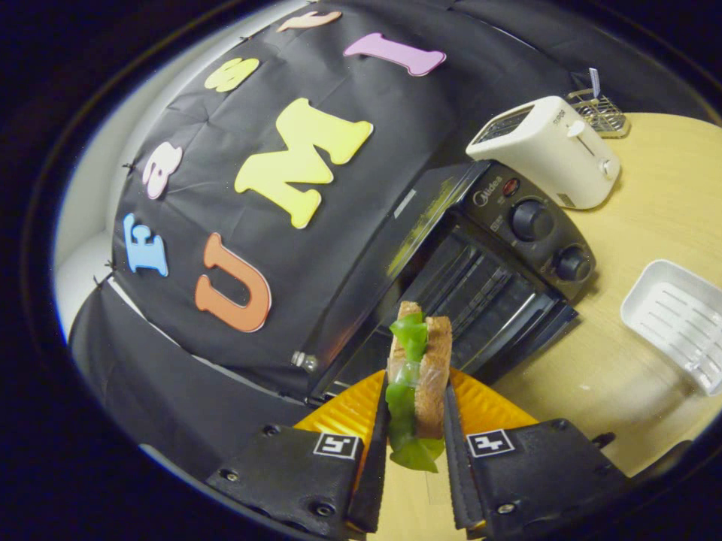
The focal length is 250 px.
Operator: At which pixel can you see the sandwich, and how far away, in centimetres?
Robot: <417, 376>, 11.0 cm
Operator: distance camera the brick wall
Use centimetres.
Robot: no brick wall visible
